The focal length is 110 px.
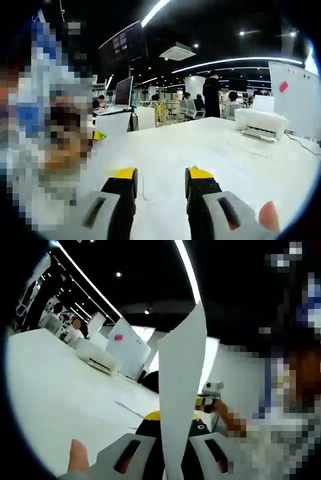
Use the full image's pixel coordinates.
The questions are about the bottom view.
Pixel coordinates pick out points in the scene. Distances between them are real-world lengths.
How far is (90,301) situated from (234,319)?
20.417ft

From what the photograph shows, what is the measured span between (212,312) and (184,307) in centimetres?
75.8

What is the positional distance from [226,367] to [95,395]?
2706mm

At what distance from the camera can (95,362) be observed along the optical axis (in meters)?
0.714

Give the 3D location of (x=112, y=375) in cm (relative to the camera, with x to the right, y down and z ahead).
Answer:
(-50.6, 12.8, 83.7)

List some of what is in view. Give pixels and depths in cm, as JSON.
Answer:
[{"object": "white printer", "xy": [98, 356], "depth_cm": 69.2}, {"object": "white board", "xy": [127, 347], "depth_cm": 136.4}]

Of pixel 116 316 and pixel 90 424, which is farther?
pixel 116 316

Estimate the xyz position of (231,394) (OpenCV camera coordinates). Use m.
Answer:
(1.429, 0.785, 2.061)

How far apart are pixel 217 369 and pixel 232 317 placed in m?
1.346

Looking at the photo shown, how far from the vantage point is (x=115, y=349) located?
1.180 meters

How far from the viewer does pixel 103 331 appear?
5163mm

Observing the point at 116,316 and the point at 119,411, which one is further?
the point at 116,316

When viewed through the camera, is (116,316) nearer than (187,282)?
No

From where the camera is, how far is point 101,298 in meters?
3.371

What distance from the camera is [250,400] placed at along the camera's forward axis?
69.64 inches

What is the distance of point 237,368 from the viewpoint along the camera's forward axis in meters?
2.250

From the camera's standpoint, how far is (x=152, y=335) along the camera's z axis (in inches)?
148.29

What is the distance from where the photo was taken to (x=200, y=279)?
1587 millimetres
